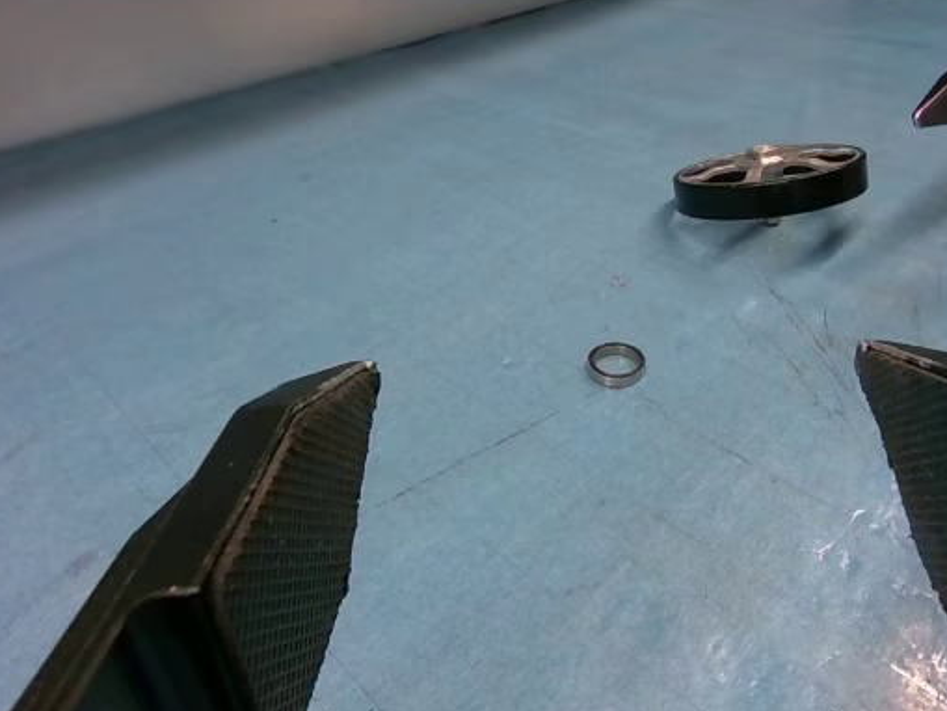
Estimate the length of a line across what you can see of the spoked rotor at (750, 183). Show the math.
Actual span ≈ 7.7 cm
Opposite edges: (674, 183), (867, 183)
Span in the image = 867 - 674 = 193 px
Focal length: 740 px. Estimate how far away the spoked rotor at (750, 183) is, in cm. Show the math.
Depth = focal length × actual span / span in the image = 740 × 7.7 / 193 = 29.5 cm
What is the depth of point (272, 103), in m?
0.50
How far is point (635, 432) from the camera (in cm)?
22.2
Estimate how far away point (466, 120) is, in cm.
45.2
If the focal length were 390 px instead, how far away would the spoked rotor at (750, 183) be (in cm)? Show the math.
Depth = focal length × actual span / span in the image = 390 × 7.7 / 193 = 15.6 cm
